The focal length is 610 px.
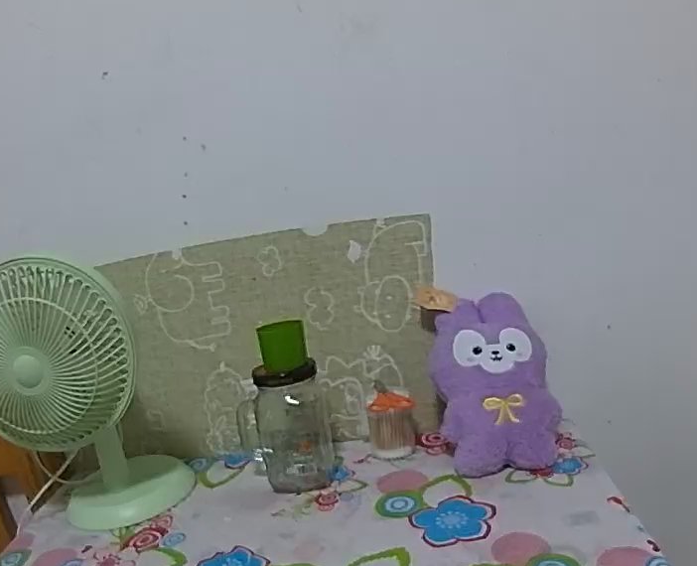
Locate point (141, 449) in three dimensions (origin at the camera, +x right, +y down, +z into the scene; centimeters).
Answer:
(-29.6, 22.2, 81.0)

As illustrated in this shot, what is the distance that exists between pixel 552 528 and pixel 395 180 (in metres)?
0.45

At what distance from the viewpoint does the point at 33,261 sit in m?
0.56

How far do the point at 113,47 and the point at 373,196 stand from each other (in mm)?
405

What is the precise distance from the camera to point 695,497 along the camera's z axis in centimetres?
77.9

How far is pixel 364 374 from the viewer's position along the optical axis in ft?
2.57

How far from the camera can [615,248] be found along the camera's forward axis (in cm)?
74.5

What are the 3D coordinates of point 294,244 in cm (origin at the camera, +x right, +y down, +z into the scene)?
(-6.7, -4.9, 76.7)

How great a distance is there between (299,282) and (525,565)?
1.463ft

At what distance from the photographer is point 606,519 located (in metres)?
0.50

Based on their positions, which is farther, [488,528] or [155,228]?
[155,228]

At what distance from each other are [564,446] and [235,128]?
55.9 centimetres

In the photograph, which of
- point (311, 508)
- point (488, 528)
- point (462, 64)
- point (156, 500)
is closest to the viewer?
point (488, 528)

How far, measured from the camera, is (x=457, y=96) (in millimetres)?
734

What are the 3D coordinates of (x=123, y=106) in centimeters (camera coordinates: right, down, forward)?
(-29.0, -24.6, 75.0)

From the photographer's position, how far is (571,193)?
0.74 metres

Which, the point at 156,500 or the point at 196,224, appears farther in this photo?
the point at 196,224

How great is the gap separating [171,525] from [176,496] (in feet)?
0.20

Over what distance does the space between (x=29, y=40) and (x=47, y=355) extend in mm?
488

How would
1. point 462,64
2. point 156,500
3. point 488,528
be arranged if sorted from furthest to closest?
point 462,64
point 156,500
point 488,528

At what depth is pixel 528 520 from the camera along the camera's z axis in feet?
1.72

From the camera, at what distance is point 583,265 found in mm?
751

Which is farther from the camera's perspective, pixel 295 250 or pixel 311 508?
pixel 295 250
